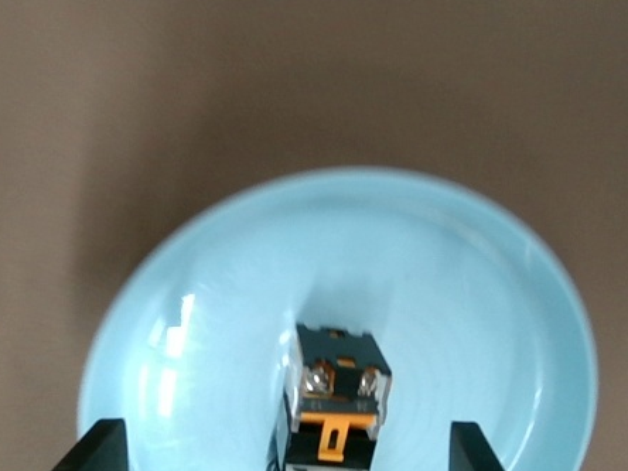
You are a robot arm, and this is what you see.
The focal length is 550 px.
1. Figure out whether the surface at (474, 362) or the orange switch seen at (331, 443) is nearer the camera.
The orange switch seen at (331, 443) is closest.
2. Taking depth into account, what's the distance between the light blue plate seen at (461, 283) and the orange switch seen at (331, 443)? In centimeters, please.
Around 7.1 cm, point to point.
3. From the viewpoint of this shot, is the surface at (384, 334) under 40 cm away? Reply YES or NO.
YES
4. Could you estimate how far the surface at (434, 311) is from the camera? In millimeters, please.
Looks like 195 mm.
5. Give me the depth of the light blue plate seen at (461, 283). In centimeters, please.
Its depth is about 19.3 cm.
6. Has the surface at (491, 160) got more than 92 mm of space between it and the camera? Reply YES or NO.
YES
